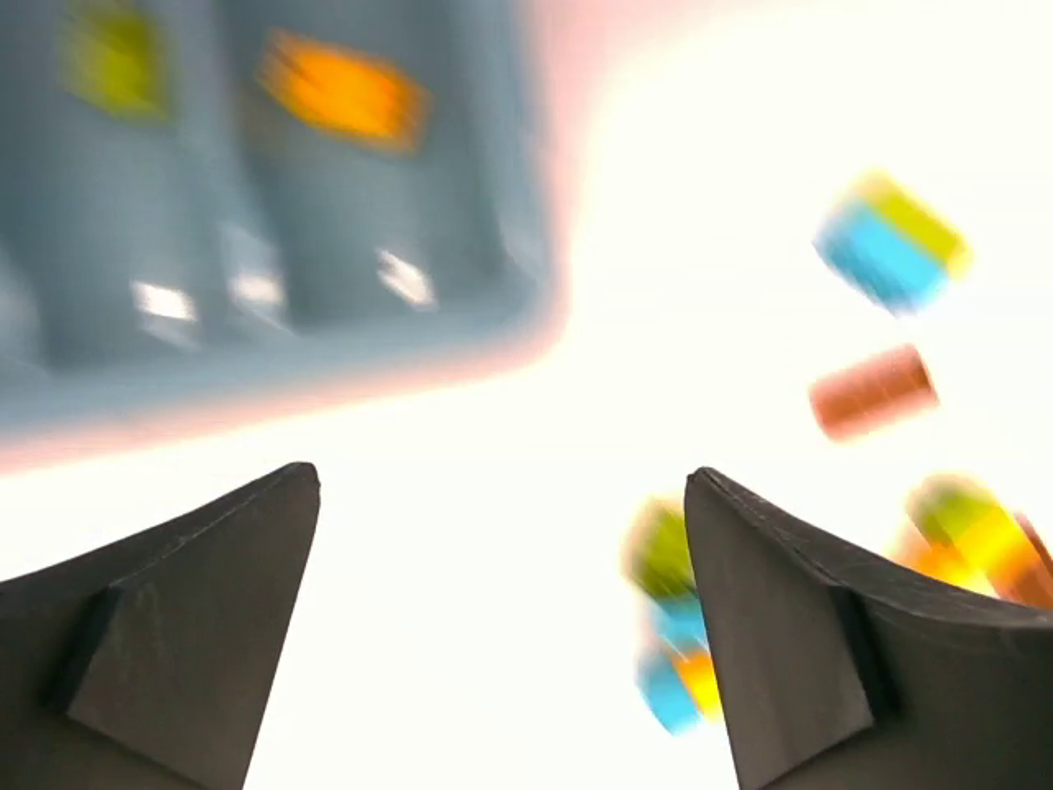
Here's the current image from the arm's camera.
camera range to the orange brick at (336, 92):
32 centimeters
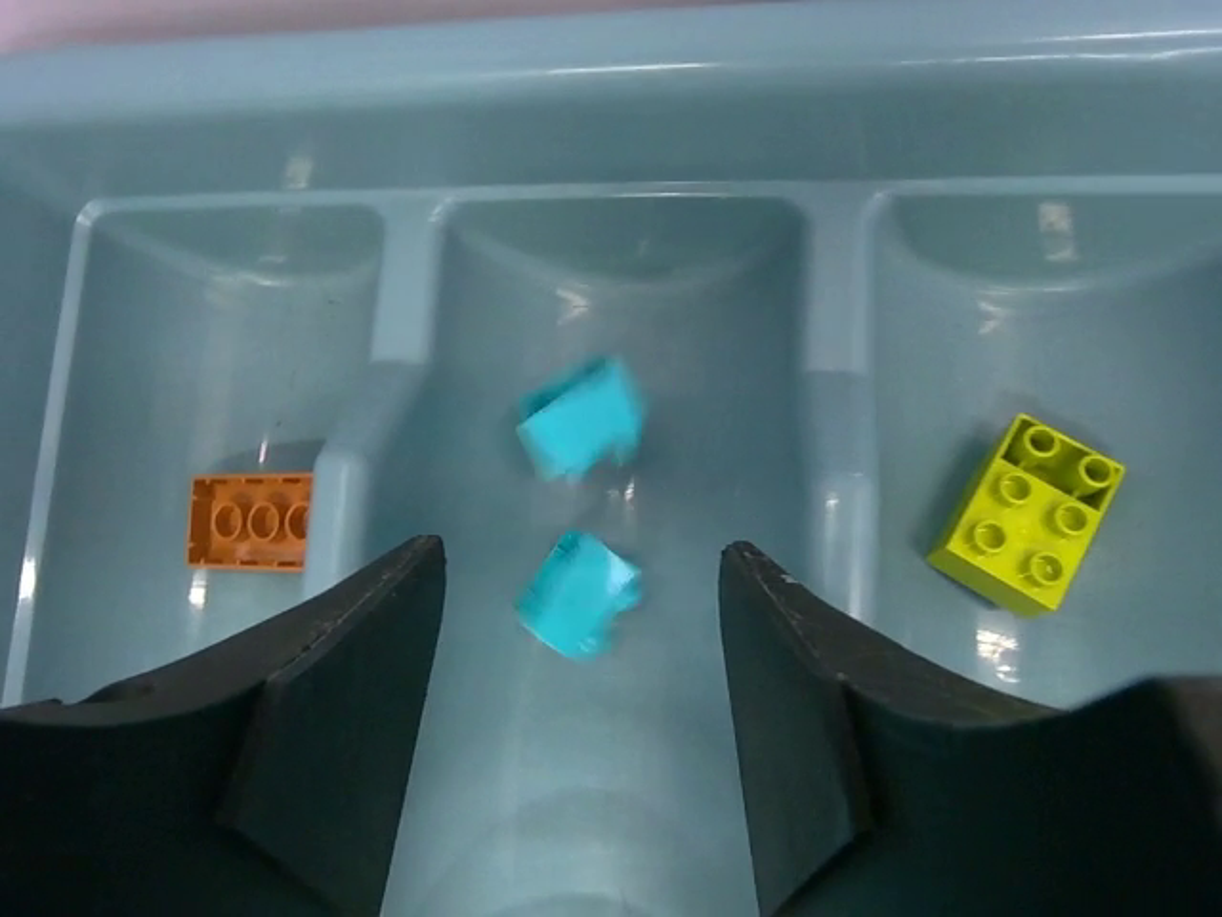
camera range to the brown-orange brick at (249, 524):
25 centimeters
